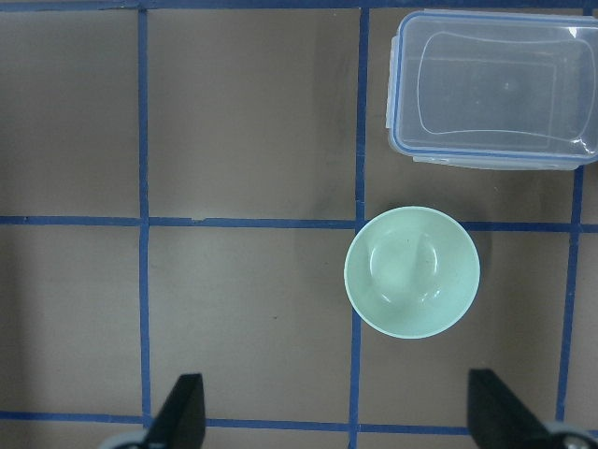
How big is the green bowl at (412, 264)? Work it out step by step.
Physical size ~ 13.3 cm
Opposite edges: (364, 320), (459, 225)
Size in the image = sqrt((459 - 364)**2 + (320 - 225)**2) = 134 px
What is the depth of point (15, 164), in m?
0.49
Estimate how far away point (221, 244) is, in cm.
49.0
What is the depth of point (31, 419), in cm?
51.6
